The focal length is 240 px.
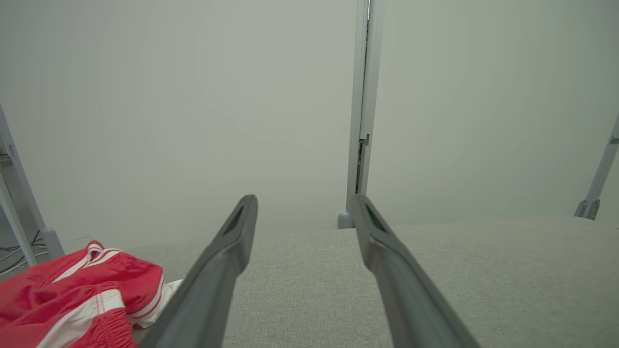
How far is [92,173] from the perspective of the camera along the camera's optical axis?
2.141 feet

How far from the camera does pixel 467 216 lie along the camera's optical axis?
0.855 m

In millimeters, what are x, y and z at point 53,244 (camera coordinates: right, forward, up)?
(-807, 700, -187)

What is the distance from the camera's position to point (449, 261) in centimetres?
36.0

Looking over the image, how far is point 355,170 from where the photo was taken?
761 mm

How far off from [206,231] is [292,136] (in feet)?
1.346

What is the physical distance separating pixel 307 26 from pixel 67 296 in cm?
68.6

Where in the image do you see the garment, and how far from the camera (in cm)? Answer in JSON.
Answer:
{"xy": [73, 299], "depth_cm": 19.3}

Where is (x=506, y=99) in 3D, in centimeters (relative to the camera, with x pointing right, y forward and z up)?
(62.2, 73.2, 27.2)

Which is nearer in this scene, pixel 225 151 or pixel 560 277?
pixel 560 277

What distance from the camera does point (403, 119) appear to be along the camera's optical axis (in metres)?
0.718

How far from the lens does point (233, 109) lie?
25.57 inches

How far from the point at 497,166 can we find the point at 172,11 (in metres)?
1.075

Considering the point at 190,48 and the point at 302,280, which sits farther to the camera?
the point at 190,48

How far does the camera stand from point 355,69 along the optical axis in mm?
658

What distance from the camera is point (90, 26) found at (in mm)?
535

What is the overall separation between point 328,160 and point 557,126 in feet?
2.669

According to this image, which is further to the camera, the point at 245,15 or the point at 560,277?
the point at 245,15
